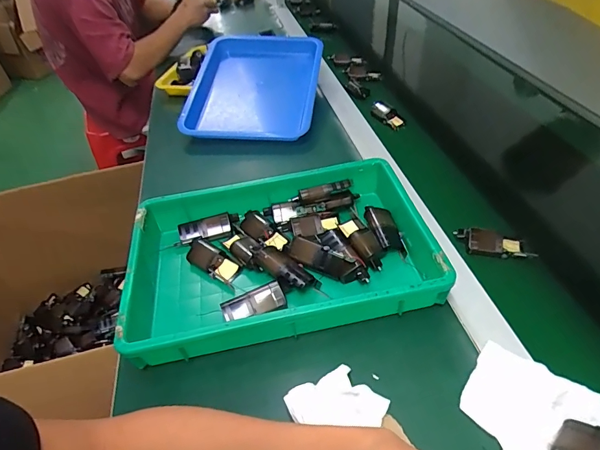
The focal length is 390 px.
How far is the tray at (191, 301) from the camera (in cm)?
51.3
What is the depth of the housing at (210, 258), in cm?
53.4
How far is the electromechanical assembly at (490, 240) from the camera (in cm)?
52.3
